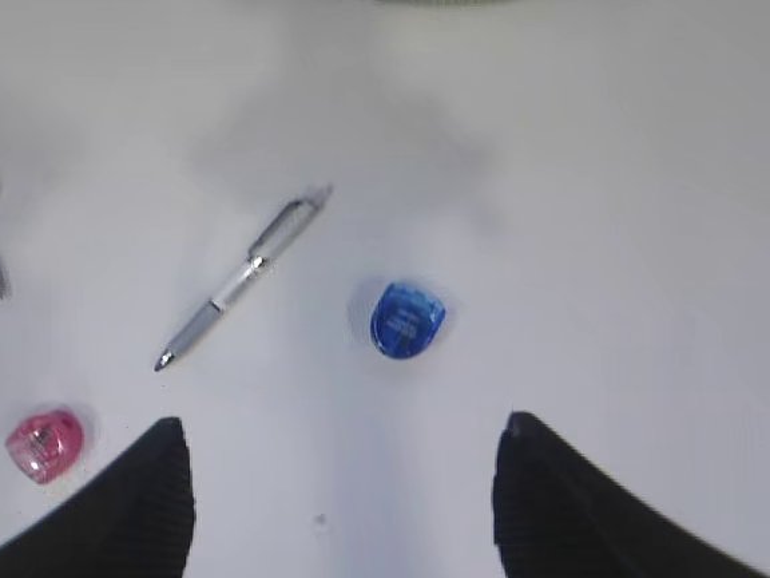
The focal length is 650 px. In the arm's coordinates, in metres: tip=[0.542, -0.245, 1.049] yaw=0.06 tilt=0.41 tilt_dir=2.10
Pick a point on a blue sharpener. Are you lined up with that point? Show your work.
Blue sharpener: at (404, 319)
Going straight down, the gripper lands at: (413, 314)
Error right in the image ≈ -0.005 m
Error up in the image ≈ -0.003 m
Image right, in the arm's axes = (cos(yaw), sin(yaw)) = (cos(0.06), sin(0.06)) = (0.998, 0.060)
Image up, in the arm's axes = (-sin(yaw), cos(yaw)) = (-0.060, 0.998)
Move = error right × image right + error up × image up = -0.005 × (0.998, 0.060) + (-0.003) × (-0.060, 0.998) = (-0.005, -0.003) m
New position = tip + move = (0.542, -0.245) + (-0.005, -0.003) = (0.537, -0.248) m
Length of the move = √((-0.005)² + (-0.003)²) = 0.006 m
Lined up (within 0.02 m)? 0.006 < 0.02, so yes
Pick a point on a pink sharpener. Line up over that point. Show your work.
Pink sharpener: at (46, 444)
Going straight down, the gripper lands at: (413, 314)
Error right in the image ≈ -0.216 m
Error up in the image ≈ -0.080 m
Image right, in the arm's axes = (cos(yaw), sin(yaw)) = (cos(0.06), sin(0.06)) = (0.998, 0.060)
Image up, in the arm's axes = (-sin(yaw), cos(yaw)) = (-0.060, 0.998)
Move = error right × image right + error up × image up = -0.216 × (0.998, 0.060) + (-0.080) × (-0.060, 0.998) = (-0.211, -0.093) m
New position = tip + move = (0.542, -0.245) + (-0.211, -0.093) = (0.331, -0.338) m
Length of the move = √((-0.211)² + (-0.093)²) = 0.231 m
Already lined up (within 0.02 m)? 0.231 ≥ 0.02, so no
